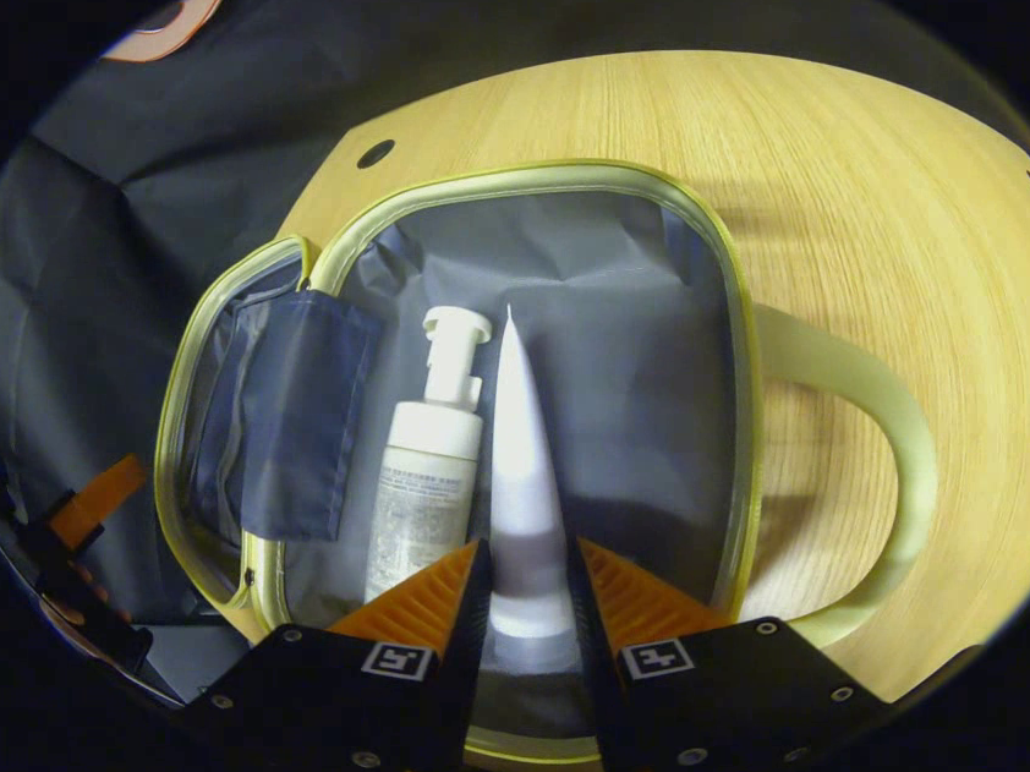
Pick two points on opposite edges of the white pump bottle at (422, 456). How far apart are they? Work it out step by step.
Actual size ≈ 4.3 cm
Edges: (382, 450), (477, 465)
Size in pixels = √((477 − 382)² + (465 − 450)²) = 96 px
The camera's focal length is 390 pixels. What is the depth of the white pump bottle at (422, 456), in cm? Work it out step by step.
Depth = focal length × actual size / size in pixels = 390 × 4.3 / 96 = 17.5 cm
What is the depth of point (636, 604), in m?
0.089
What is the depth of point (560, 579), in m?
0.128
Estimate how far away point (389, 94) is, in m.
0.362
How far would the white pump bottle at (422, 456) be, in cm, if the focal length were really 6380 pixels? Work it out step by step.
Depth = focal length × actual size / size in pixels = 6380 × 4.3 / 96 = 285.8 cm
